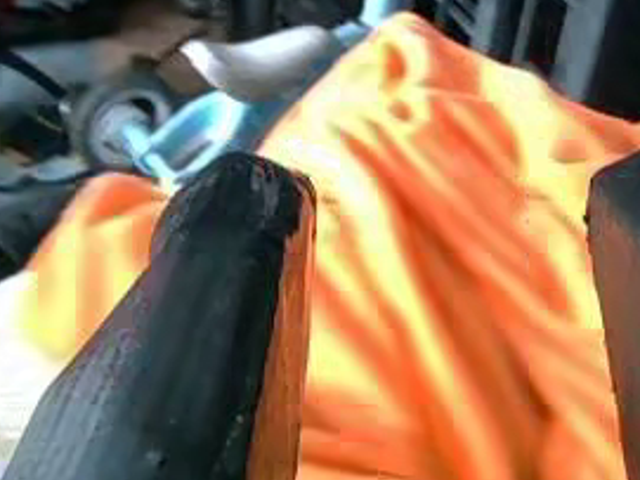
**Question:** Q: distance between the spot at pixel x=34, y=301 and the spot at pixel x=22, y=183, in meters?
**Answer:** Approximately 1.195 m.

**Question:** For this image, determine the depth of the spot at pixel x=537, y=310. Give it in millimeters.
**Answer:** 246 mm.

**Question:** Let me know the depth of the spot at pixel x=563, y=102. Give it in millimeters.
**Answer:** Depth: 319 mm.

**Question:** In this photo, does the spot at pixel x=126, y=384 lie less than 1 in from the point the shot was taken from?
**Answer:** No

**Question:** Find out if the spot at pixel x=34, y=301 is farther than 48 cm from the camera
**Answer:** No

